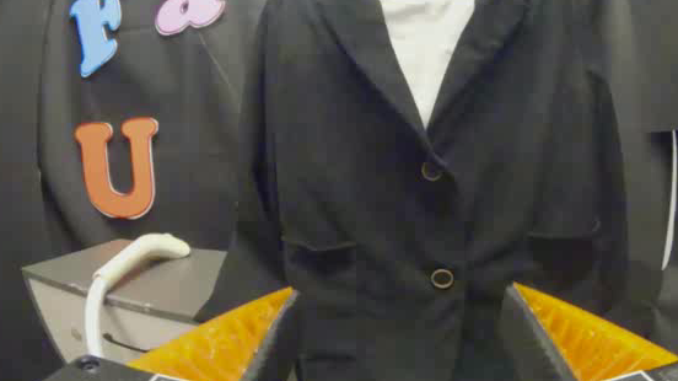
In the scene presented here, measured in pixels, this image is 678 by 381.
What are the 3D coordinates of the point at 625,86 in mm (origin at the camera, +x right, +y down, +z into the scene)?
(691, -272, 745)

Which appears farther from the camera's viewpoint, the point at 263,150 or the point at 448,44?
the point at 263,150

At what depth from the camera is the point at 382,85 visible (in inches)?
14.83

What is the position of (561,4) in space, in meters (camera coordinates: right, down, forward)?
(0.262, -0.252, 0.368)

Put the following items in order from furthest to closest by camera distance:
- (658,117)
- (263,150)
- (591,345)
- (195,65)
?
(195,65), (658,117), (263,150), (591,345)

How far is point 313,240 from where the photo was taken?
405 mm

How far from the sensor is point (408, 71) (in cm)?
41.3

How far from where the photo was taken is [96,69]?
3.086 feet

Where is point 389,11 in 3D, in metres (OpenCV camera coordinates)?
(0.054, -0.239, 0.417)

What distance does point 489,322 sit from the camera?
15.27 inches

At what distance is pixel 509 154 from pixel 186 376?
0.376 metres

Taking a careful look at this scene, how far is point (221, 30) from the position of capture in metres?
0.884

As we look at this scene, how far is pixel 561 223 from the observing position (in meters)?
0.366

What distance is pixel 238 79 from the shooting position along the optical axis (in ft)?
2.969

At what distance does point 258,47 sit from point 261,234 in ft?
0.880

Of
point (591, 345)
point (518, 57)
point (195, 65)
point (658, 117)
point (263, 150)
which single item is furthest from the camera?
point (195, 65)

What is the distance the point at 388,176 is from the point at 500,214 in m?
0.123

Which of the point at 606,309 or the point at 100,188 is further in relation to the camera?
the point at 100,188

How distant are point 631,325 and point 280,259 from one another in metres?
0.891

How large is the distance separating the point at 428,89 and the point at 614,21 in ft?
2.497

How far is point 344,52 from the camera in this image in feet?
1.316

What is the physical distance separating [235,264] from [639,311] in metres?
0.942

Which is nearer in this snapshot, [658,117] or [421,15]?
[421,15]
